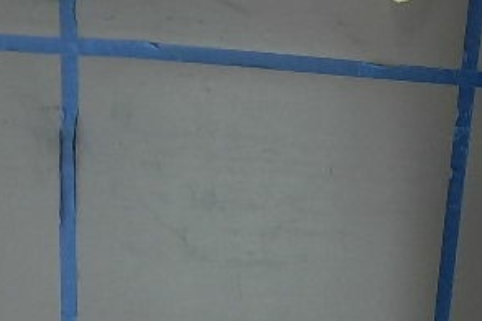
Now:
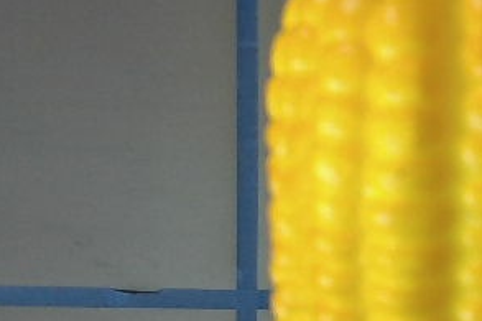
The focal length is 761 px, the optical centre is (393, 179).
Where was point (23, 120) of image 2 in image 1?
out of view
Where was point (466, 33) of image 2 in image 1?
out of view
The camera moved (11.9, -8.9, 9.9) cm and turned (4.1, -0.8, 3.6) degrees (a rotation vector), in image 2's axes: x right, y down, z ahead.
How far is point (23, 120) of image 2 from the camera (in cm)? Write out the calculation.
Same point in image 1: out of view, so can't triangulate
Estimated depth ~ 35.2 cm
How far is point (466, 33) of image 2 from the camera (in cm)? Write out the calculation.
Same point in image 1: out of view, so can't triangulate
Estimated depth ~ 7.9 cm
